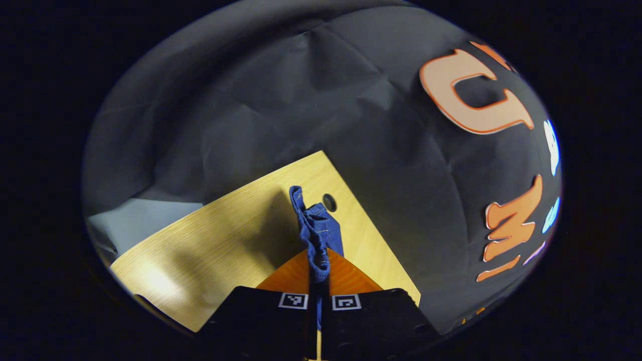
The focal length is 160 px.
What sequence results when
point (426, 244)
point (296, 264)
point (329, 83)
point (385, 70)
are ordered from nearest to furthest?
1. point (296, 264)
2. point (385, 70)
3. point (329, 83)
4. point (426, 244)

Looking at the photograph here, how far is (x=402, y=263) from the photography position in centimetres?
61.5

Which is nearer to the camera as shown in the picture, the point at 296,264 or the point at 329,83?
the point at 296,264

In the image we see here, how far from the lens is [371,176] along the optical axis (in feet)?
1.62

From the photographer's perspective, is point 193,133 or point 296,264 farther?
point 193,133

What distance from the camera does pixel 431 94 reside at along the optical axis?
273 millimetres

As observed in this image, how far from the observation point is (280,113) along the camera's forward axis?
464mm

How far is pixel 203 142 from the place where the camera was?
1.644 feet

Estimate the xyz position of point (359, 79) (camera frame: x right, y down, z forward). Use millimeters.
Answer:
(104, -318, 336)

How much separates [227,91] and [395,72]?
492 millimetres

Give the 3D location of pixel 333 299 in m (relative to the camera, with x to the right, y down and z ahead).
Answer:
(0.007, 0.067, 0.062)

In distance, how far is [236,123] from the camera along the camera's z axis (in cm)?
48.3

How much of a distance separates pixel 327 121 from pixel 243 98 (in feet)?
0.97

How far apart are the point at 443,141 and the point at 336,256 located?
414 mm

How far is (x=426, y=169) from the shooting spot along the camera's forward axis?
1.244 feet

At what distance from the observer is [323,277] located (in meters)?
0.09

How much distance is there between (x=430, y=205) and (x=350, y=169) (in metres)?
0.30

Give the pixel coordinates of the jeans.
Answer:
[315,225]

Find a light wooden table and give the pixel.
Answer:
(235, 235)
